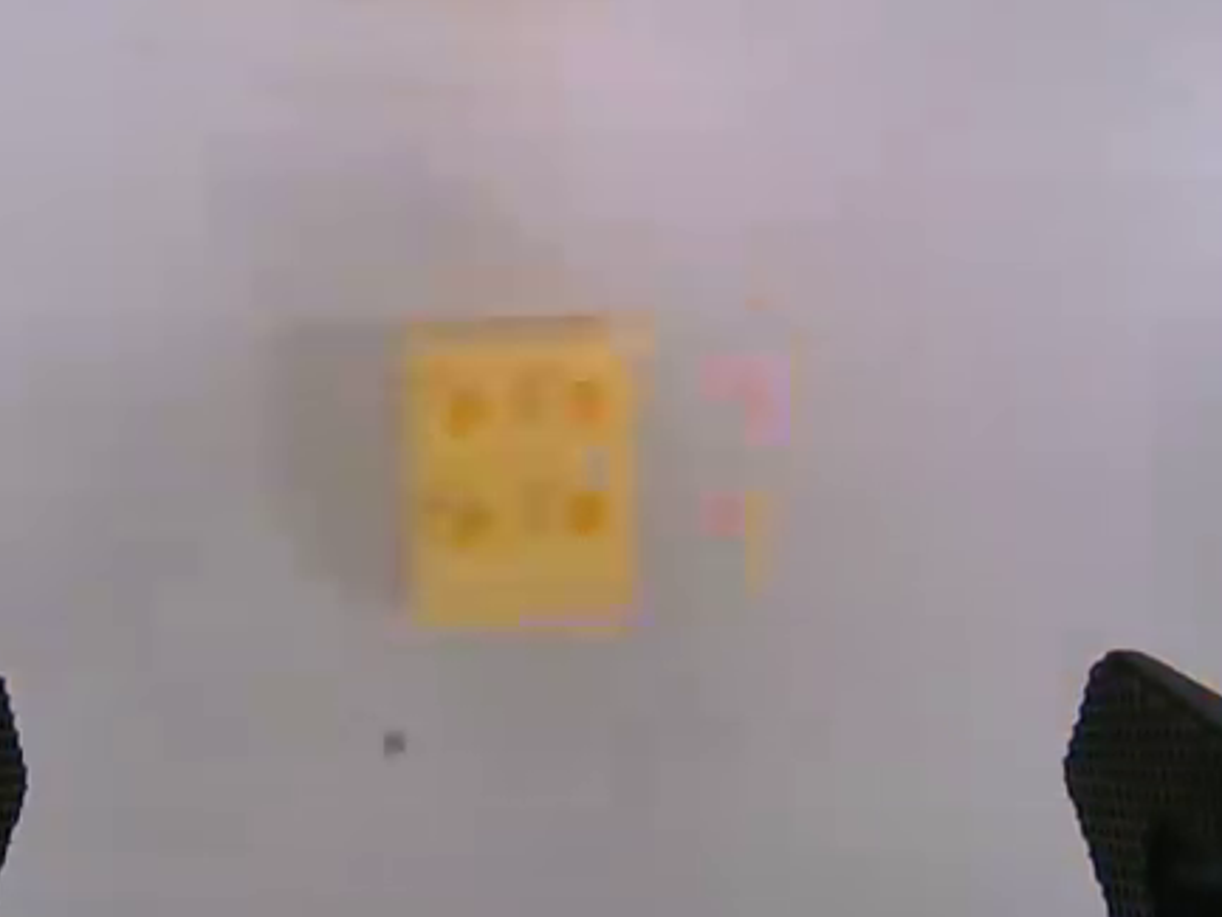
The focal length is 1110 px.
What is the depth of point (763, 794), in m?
0.19
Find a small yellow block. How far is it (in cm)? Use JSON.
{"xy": [523, 407], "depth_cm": 15.9}
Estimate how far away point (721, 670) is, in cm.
18.9
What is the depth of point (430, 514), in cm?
15.8
